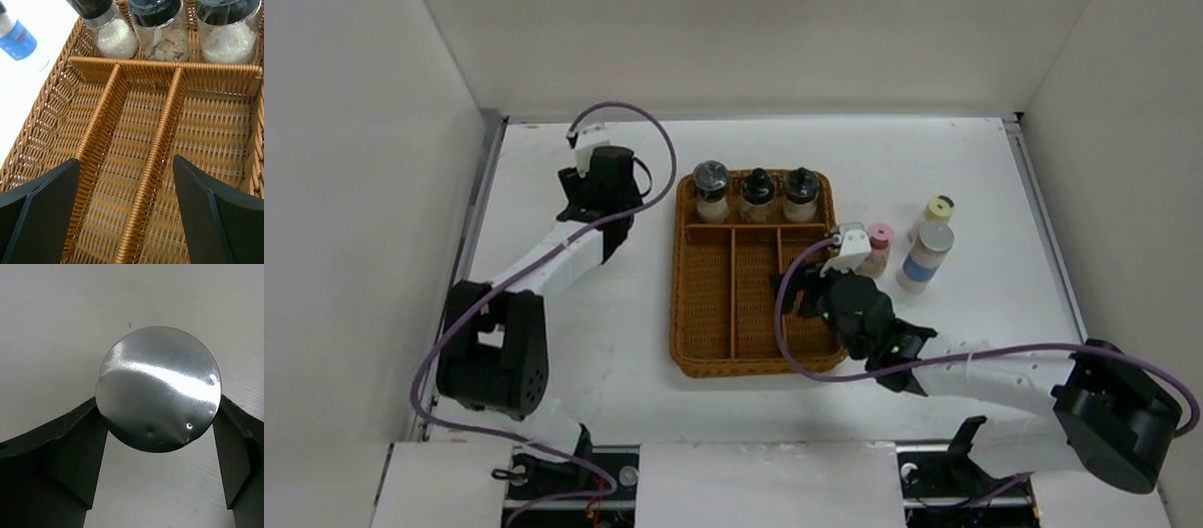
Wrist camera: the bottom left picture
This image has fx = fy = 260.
<question>How much is the width of the round shiny cap located at (158, 388)? Measure in cm.</question>
<answer>5.6</answer>
